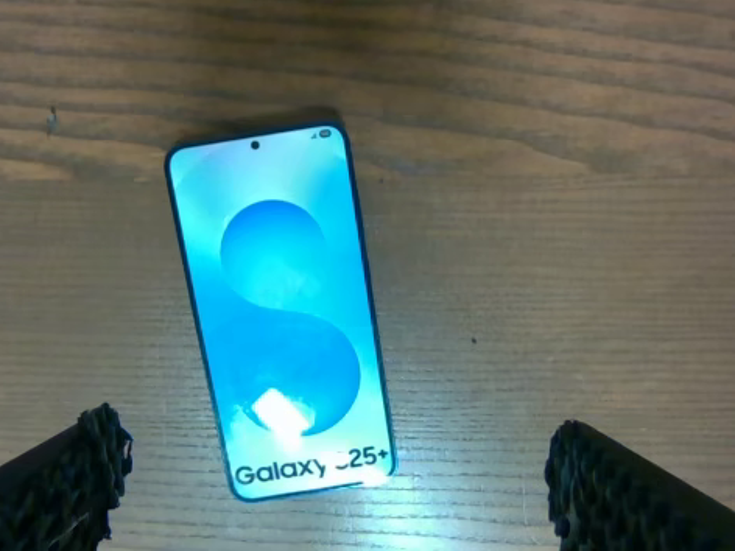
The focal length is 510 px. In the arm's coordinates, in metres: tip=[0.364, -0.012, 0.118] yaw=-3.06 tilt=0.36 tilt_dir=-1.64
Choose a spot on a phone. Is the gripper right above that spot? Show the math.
Phone: pixel (262, 187)
Spot straight below the gripper: (319, 323)
Offset right in the picture ≈ -0.023 m
Offset up in the picture ≈ 0.056 m
Picture right, in the arm's axes = (cos(yaw), sin(yaw)) = (cos(-3.06), sin(-3.06)) = (-0.997, -0.082)
Picture up, in the arm's axes = (-sin(yaw), cos(yaw)) = (0.082, -0.997)
Move = offset right × picture right + offset up × picture up = -0.023 × (-0.997, -0.082) + 0.056 × (0.082, -0.997) = (0.028, -0.054) m
New position = tip + move = (0.364, -0.012) + (0.028, -0.054) = (0.392, -0.066) m
Length of the move = √(0.028² + (-0.054)²) = 0.061 m
Lined up (within 0.02 m)? 0.061 ≥ 0.02, so no
